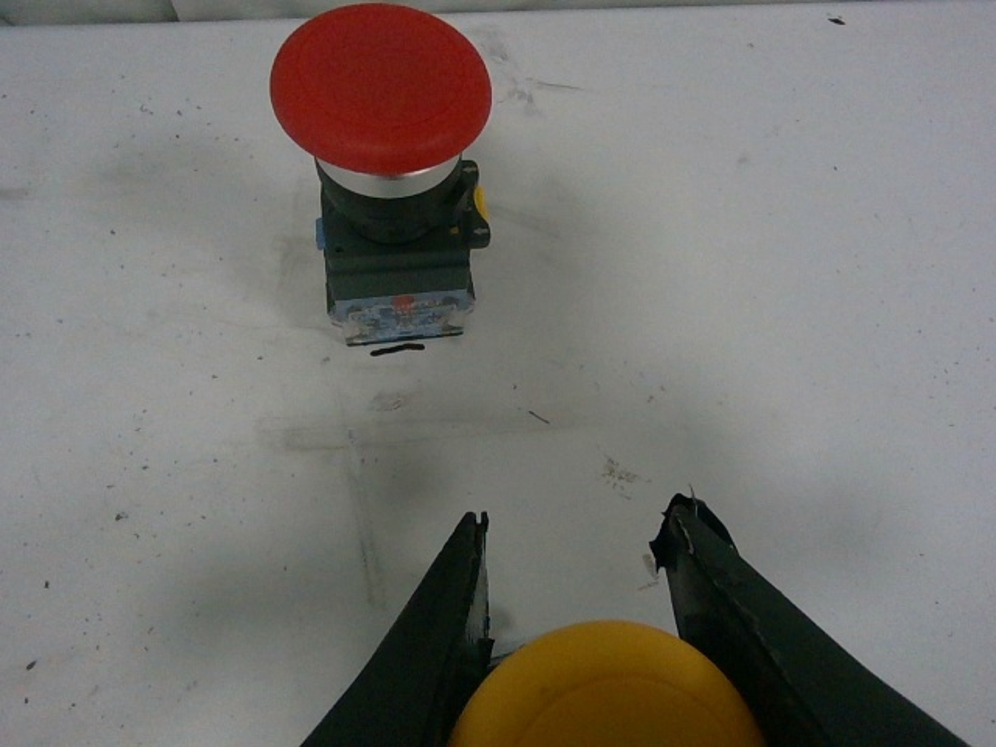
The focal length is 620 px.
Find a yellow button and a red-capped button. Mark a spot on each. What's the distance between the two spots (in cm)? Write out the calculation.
Yellow button: at (599, 691), depth ≈ 6.5 cm
Red-capped button: at (382, 86), depth ≈ 10.9 cm
Difference in the image plane ≈ 9.1 cm
Depth difference = 10.9 - 6.5 = 4.4 cm
Distance = √(difference in the image plane² + depth difference²) = √(9.1² + 4.4²) = 10.1 cm
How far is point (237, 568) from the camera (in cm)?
14.4
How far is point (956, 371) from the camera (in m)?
0.188
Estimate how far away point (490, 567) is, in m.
0.150
